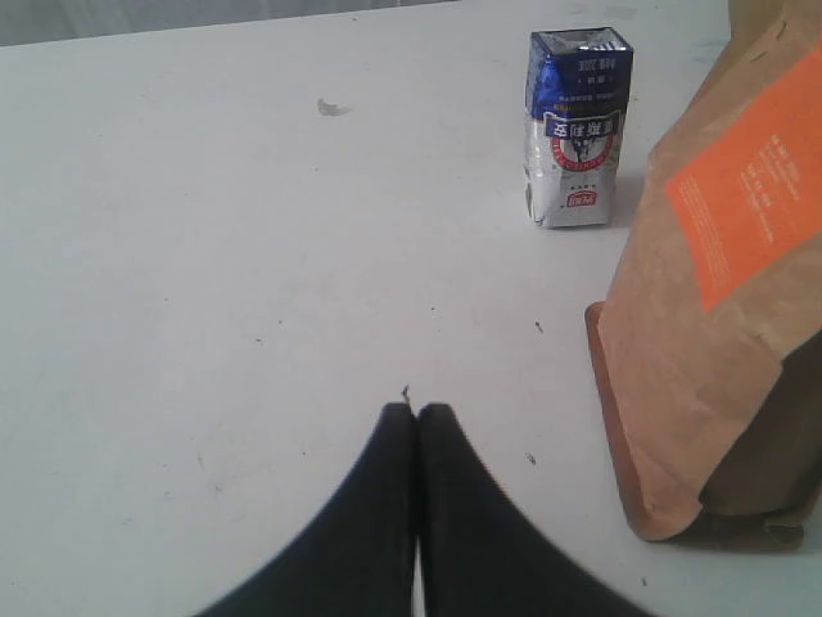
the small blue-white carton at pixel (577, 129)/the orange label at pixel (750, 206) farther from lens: small blue-white carton
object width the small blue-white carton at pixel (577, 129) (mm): 50
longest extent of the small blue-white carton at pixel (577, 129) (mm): 105
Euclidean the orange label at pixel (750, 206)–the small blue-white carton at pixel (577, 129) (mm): 156
